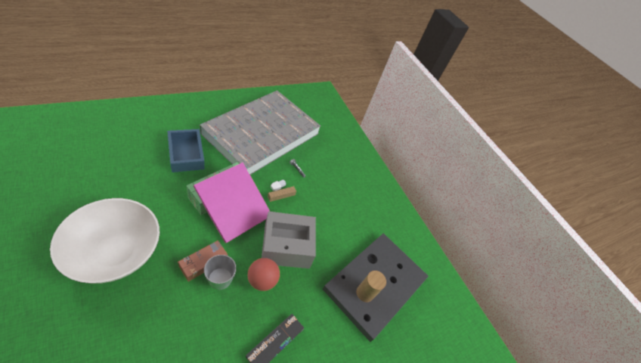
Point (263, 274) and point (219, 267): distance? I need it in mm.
95
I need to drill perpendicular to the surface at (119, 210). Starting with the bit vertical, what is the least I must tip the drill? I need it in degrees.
57
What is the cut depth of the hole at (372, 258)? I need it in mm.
14
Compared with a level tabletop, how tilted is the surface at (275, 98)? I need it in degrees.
0
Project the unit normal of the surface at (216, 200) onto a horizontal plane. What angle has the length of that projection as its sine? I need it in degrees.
28
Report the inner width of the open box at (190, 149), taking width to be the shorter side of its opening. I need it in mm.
55
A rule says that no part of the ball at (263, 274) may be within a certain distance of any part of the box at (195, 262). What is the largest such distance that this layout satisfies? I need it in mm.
50
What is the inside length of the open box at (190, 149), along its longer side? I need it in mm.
85
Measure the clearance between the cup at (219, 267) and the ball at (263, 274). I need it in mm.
23
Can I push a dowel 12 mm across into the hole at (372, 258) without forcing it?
Yes
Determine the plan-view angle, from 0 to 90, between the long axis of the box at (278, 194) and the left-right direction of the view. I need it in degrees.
26
